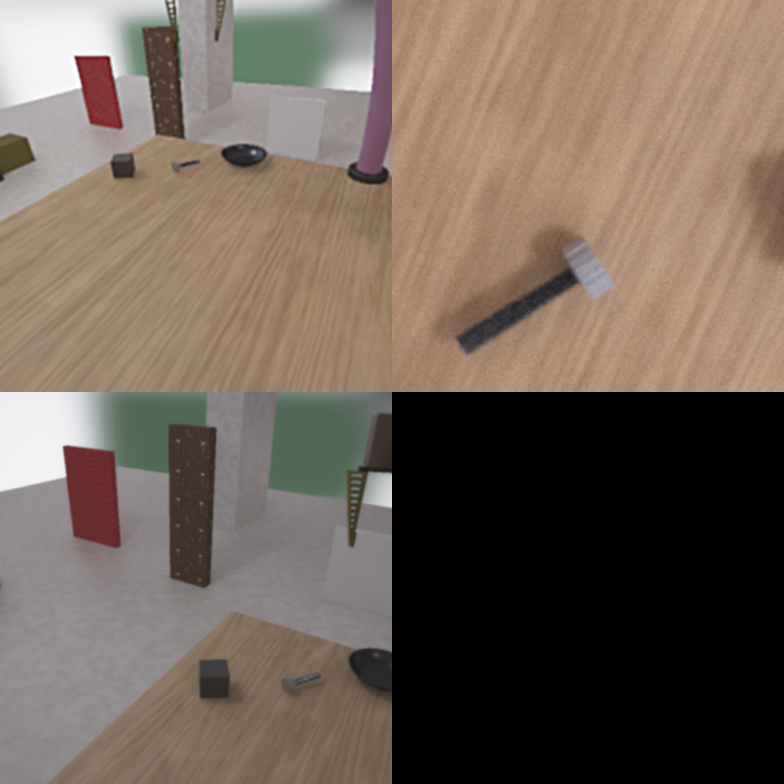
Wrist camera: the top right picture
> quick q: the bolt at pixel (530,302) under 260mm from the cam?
No
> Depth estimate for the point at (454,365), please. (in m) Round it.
About 0.42m.
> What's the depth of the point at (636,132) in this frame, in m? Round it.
The depth is 0.42m.
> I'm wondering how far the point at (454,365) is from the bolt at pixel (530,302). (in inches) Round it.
Straight line: 2in.
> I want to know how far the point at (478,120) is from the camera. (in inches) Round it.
I'd estimate 16in.
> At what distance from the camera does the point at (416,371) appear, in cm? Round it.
That's 42cm.
